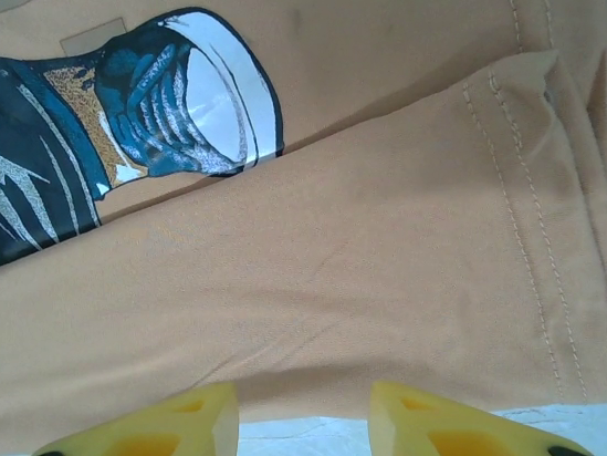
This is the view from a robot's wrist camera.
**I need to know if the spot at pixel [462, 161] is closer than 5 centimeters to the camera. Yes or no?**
no

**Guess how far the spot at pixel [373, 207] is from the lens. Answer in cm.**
approximately 13.2 centimeters

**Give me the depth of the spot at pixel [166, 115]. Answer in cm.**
approximately 13.0 centimeters

